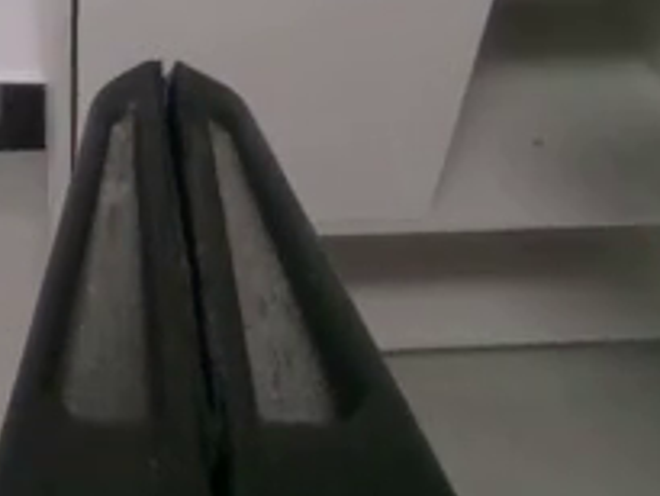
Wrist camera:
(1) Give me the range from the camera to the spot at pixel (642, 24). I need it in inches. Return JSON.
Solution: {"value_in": 30.1}
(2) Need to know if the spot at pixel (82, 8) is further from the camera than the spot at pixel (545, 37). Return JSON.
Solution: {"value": false}
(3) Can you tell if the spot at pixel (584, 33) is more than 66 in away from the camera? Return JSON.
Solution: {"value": false}
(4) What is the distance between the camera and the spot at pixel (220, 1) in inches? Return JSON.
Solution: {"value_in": 19.1}
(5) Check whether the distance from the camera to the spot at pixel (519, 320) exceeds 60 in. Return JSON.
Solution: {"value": false}
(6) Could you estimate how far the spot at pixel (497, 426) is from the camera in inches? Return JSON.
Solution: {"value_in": 27.8}
